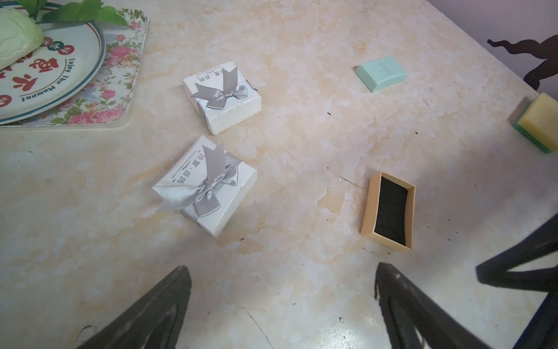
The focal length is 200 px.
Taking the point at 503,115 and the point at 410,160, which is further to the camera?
the point at 503,115

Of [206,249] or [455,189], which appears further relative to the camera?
[455,189]

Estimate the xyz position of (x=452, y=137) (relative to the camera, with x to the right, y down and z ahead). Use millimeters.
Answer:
(287, -46, 329)

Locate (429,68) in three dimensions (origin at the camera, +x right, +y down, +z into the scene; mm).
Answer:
(304, -188, 401)

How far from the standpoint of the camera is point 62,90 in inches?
9.48

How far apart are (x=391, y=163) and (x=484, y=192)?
14.8 cm

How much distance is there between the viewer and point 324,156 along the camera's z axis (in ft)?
0.901

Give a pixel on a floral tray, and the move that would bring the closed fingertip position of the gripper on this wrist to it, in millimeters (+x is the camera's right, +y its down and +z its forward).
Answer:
(133, 75), offset (-212, -173, 183)

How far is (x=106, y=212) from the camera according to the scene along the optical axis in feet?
0.673

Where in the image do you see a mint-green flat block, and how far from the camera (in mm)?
(381, 73), 342 mm

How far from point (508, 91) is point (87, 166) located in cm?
73.6

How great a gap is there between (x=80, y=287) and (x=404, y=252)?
337 mm

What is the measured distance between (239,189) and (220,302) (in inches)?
4.07

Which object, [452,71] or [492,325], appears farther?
[452,71]

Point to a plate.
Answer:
[78, 39]

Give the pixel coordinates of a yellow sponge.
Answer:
(540, 121)

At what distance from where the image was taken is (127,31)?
1.018ft

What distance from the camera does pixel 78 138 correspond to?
0.763 ft

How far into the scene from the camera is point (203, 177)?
0.644ft

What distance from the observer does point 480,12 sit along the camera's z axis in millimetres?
507

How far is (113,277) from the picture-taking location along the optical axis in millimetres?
184
